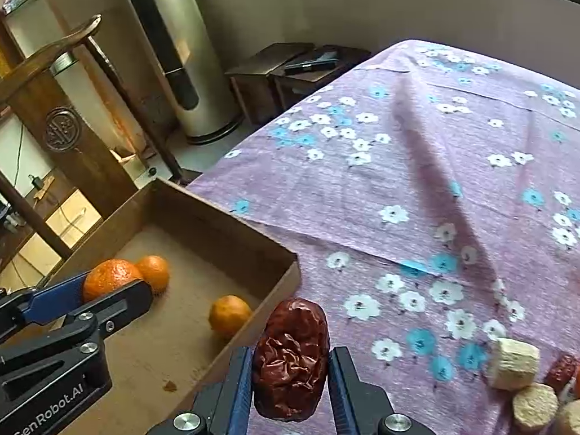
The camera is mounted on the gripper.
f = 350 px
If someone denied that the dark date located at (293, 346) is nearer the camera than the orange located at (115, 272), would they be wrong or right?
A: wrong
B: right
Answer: A
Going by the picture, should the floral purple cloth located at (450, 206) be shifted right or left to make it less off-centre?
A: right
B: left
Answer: B
